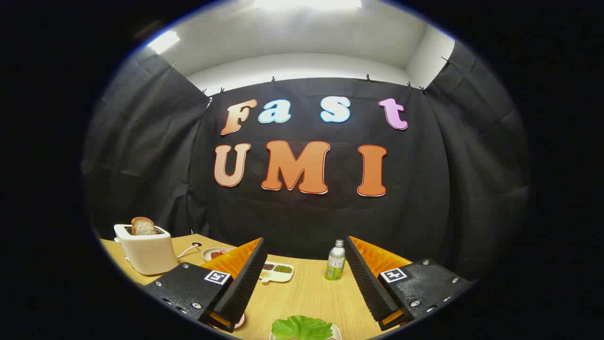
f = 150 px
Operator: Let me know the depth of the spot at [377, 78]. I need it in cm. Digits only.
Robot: 95
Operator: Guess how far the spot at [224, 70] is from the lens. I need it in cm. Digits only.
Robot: 127
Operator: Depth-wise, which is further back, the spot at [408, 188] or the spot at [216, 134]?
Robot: spot at [216, 134]
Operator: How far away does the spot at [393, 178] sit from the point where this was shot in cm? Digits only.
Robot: 74
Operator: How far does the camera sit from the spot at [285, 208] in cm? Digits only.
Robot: 81
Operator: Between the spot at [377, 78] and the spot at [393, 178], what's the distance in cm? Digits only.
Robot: 99
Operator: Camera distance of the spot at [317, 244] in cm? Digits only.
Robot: 74
